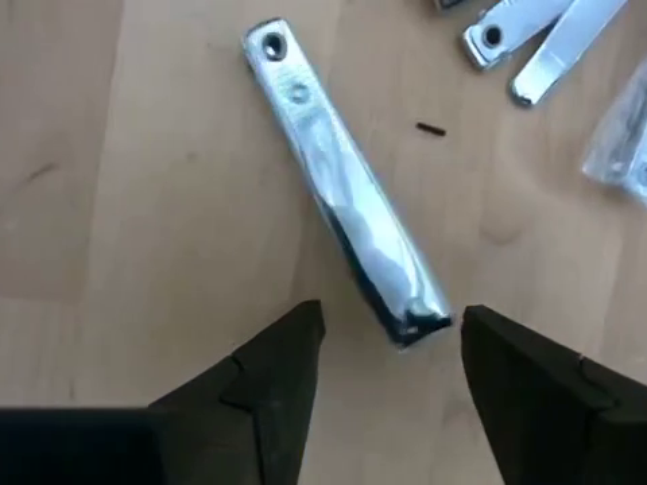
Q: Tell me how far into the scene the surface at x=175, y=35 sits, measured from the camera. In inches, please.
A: 3.8 in.
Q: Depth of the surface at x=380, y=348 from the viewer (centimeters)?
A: 11.1 cm.
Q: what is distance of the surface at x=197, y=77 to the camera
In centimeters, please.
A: 9.8 cm.
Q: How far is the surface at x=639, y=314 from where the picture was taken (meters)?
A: 0.128 m.
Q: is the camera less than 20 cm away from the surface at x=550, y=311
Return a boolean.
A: True
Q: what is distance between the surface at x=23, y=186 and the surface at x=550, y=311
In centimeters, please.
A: 13.4 cm.
